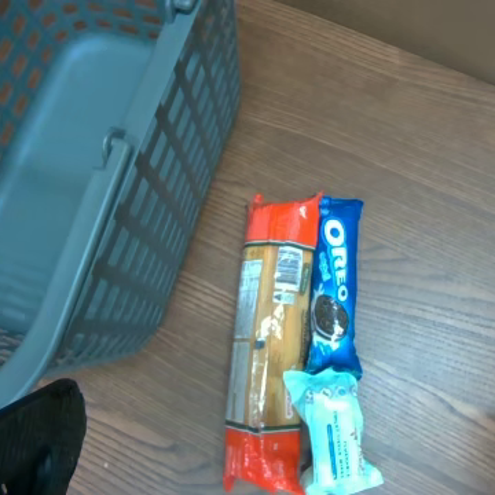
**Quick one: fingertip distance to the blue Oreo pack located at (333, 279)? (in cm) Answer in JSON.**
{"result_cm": 36.9}

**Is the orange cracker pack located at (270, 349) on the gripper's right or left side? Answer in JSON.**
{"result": "left"}

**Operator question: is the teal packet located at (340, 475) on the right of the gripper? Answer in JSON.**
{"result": true}

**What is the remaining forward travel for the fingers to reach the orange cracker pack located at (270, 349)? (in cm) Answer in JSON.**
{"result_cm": 27.3}

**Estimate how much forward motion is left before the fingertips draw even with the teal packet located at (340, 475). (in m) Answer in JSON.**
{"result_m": 0.206}

